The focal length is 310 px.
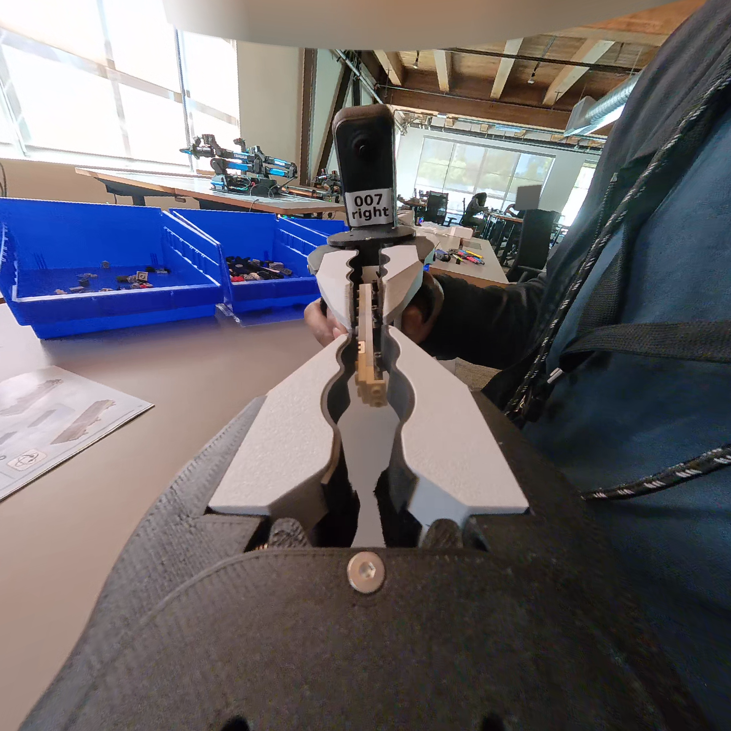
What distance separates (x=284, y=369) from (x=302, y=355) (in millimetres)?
39

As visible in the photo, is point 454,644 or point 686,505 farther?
point 686,505

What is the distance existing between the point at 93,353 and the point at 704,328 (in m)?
0.487

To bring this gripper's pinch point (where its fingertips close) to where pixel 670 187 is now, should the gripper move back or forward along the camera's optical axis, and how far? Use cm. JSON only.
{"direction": "forward", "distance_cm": 2.3}

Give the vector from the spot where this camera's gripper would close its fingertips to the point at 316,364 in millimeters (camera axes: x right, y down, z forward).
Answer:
(-18, 16, -43)

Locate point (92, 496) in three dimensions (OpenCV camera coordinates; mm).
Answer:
(-182, 88, 205)

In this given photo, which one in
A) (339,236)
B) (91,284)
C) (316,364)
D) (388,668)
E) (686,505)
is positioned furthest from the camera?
(91,284)

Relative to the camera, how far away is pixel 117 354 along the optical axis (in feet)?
1.121

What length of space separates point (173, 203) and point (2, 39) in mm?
1196

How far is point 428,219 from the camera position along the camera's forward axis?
4863 millimetres

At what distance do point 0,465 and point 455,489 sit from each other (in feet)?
1.019

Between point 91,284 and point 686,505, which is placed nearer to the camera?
point 686,505

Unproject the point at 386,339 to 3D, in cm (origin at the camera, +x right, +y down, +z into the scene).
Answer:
(0.8, -1.1, 12.6)

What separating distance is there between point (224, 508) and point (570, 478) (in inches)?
8.84

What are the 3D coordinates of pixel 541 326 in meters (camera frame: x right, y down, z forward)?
(0.179, -0.040, 0.312)

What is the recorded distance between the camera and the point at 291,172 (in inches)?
99.36

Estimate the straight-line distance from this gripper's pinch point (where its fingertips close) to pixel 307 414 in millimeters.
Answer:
74

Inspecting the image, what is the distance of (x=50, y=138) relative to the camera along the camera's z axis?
218.2 centimetres

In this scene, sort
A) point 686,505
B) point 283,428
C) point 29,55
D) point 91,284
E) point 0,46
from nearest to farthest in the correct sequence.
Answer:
point 283,428, point 686,505, point 91,284, point 0,46, point 29,55

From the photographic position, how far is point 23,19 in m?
1.925

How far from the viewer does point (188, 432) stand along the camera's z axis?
0.865 feet

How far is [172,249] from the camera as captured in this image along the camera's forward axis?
21.15 inches

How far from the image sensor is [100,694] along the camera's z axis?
0.039 m

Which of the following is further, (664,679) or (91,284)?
(91,284)

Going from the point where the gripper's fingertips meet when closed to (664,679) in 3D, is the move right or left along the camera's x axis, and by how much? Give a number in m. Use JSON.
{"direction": "right", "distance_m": 0.041}

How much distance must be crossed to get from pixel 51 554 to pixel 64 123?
3434mm

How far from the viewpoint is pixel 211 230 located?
24.76 inches
